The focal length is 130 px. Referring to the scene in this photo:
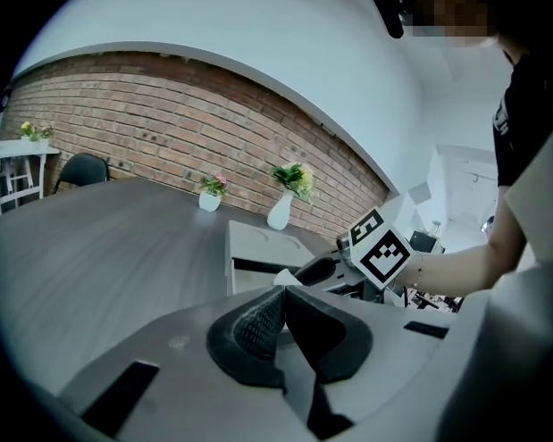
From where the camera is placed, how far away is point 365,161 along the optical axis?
0.848 m

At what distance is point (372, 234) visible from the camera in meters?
0.141

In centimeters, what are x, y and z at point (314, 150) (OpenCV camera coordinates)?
(23.8, -44.2, 76.7)

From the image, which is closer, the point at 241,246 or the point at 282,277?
the point at 282,277

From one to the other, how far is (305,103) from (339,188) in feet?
2.005

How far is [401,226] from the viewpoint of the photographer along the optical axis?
1092 millimetres

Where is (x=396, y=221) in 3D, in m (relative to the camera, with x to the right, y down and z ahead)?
(1.142, 0.002, 1.030)

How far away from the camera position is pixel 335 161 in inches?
32.92

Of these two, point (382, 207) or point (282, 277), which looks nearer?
point (282, 277)

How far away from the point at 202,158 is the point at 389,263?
2.540 ft

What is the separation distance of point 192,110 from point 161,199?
0.470m

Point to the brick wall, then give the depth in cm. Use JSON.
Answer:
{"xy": [171, 127], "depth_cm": 48.1}

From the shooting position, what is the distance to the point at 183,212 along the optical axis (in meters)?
0.397

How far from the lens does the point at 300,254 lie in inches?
14.11

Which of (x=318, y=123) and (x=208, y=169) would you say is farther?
(x=318, y=123)

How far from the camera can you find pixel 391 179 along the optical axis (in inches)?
35.93

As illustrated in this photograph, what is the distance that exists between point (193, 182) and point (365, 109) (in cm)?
114.2

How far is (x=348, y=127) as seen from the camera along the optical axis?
25.27 inches
